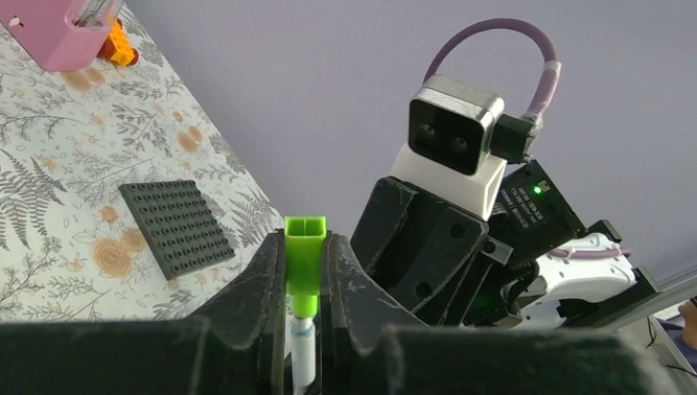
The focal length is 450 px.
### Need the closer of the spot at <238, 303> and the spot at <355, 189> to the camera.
the spot at <238, 303>

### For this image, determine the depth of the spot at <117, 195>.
about 50.6 centimetres

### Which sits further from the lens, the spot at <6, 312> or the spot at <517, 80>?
the spot at <517, 80>

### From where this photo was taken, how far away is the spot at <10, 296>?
about 34.8 centimetres

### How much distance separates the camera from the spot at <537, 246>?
about 30.1 centimetres

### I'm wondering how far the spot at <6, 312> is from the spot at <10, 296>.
about 1.5 centimetres

